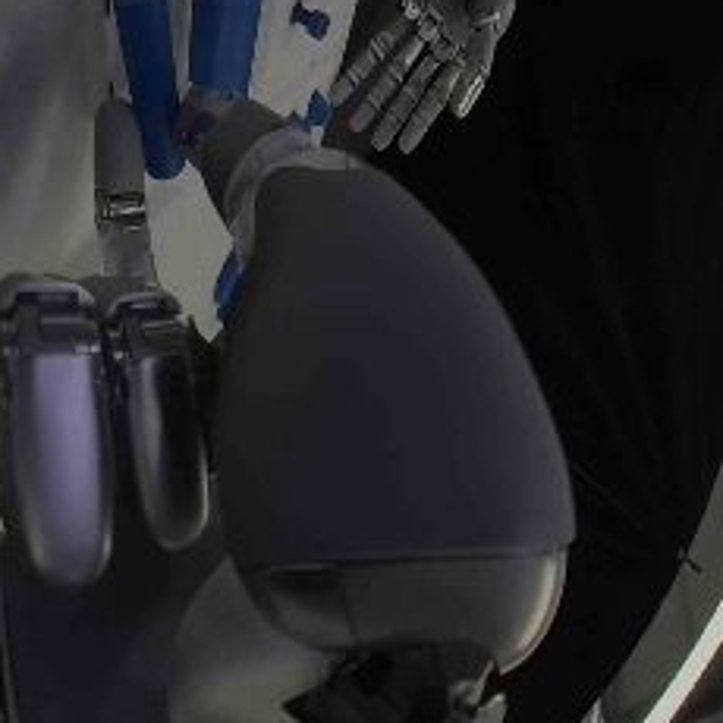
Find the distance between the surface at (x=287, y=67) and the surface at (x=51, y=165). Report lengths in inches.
6.9 in
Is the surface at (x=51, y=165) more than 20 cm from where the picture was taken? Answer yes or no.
no
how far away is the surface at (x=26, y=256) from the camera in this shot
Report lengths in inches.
4.6 in
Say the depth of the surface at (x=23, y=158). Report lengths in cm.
9.6 cm
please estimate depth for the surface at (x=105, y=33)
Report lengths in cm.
10.0 cm
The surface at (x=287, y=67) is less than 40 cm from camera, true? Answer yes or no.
yes
